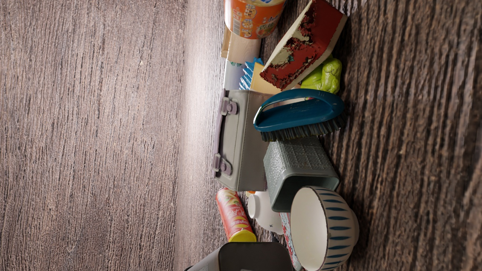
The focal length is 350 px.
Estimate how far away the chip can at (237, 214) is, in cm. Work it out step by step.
Opposite edges: (220, 188), (243, 241)
Physical size across the view ≈ 15.9 cm
Size in pixels = √((243 − 220)² + (241 − 188)²) = 58 px
Distance from the camera = focal length × physical size ÷ size in pixels = 350 × 15.9 ÷ 58 = 95.9 cm
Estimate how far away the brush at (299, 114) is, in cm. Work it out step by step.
Opposite edges: (253, 120), (344, 106)
Physical size across the view ≈ 13.8 cm
Size in pixels = √((344 − 253)² + (120 − 106)²) = 92 px
Distance from the camera = focal length × physical size ÷ size in pixels = 350 × 13.8 ÷ 92 = 52.5 cm
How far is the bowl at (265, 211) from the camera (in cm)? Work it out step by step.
Opposite edges: (256, 191), (278, 234)
Physical size across the view ≈ 10.2 cm
Size in pixels = √((278 − 256)² + (234 − 191)²) = 48 px
Distance from the camera = focal length × physical size ÷ size in pixels = 350 × 10.2 ÷ 48 = 74.4 cm
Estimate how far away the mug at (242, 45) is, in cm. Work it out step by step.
Opposite edges: (222, 41), (259, 55)
Physical size across the view ≈ 10.2 cm
Size in pixels = √((259 − 222)² + (55 − 41)²) = 40 px
Distance from the camera = focal length × physical size ÷ size in pixels = 350 × 10.2 ÷ 40 = 89.2 cm
